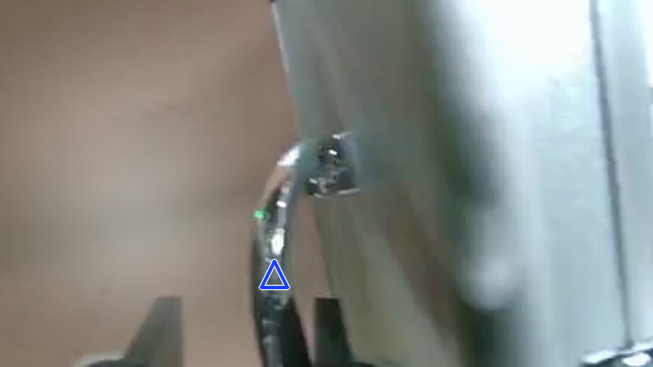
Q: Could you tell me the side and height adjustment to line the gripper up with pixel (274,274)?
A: 0.7 cm right, 1.7 cm up
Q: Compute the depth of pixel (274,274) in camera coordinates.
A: 14.7 cm
